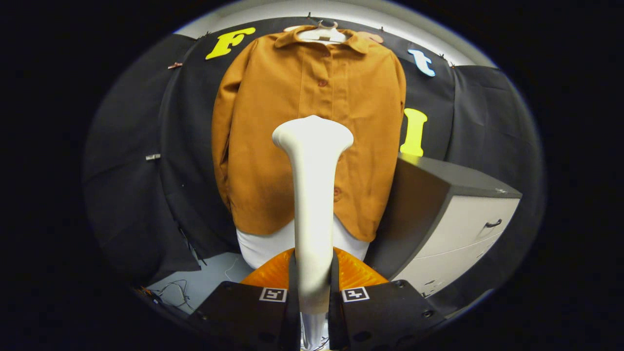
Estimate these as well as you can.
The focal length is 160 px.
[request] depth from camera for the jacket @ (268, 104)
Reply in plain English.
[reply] The estimated depth of the jacket @ (268, 104) from the camera is 0.270 m.
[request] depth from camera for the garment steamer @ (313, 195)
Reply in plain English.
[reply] The estimated depth of the garment steamer @ (313, 195) from the camera is 0.122 m.
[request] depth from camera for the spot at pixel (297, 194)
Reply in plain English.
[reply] The estimated depth of the spot at pixel (297, 194) from the camera is 0.127 m.
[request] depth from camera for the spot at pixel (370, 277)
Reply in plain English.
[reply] The estimated depth of the spot at pixel (370, 277) from the camera is 0.083 m.
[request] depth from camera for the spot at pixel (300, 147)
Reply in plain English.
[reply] The estimated depth of the spot at pixel (300, 147) from the camera is 0.130 m.
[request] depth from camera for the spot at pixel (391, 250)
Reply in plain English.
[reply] The estimated depth of the spot at pixel (391, 250) from the camera is 0.262 m.
